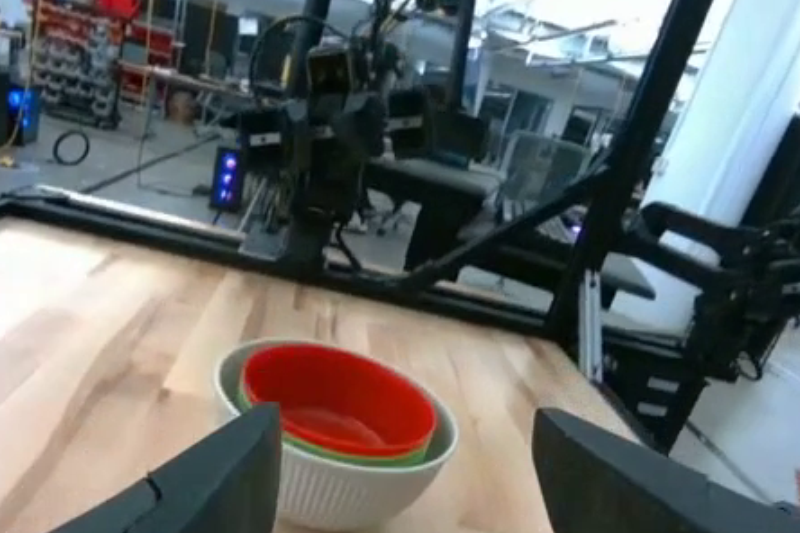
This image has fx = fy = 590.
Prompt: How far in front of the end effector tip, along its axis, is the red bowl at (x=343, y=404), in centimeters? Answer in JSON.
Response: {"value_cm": 26.5}

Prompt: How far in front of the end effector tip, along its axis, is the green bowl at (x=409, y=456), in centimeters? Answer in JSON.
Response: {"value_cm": 17.6}

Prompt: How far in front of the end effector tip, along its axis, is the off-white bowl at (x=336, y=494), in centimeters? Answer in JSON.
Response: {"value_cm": 14.1}

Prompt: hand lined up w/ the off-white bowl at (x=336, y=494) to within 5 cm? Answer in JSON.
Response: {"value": false}

